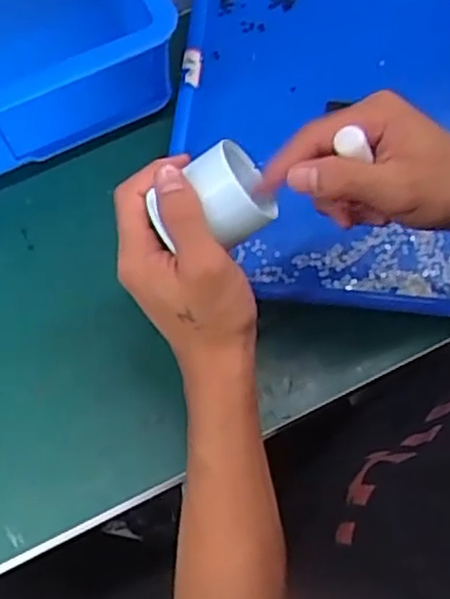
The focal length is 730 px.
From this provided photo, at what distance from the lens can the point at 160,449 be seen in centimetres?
48.6

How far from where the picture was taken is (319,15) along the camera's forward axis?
607 mm

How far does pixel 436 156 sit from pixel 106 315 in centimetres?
26.0

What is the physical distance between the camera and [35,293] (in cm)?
53.8

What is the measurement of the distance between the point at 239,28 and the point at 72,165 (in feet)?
0.589

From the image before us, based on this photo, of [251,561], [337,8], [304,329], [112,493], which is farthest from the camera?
[337,8]

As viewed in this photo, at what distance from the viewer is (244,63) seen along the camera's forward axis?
58.9 centimetres

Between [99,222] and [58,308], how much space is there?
0.073 m

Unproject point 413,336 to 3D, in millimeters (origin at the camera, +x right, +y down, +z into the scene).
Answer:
(131, 26, 512)

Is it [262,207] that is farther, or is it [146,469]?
[146,469]

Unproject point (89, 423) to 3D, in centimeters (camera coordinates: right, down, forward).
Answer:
(-9.2, 8.5, 49.7)

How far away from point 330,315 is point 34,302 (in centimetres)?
21.7

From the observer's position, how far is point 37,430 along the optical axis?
498 millimetres

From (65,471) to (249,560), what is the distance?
16.4 centimetres

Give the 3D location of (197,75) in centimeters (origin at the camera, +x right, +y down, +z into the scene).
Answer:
(-2.1, -17.0, 55.4)

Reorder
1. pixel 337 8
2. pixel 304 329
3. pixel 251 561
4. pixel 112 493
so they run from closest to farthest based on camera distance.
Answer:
pixel 251 561
pixel 112 493
pixel 304 329
pixel 337 8

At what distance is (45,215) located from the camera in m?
0.554

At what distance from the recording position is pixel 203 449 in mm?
396

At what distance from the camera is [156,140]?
571 mm

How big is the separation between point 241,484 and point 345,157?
0.583 feet

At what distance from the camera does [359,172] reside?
14.49 inches

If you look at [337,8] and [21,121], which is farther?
[337,8]
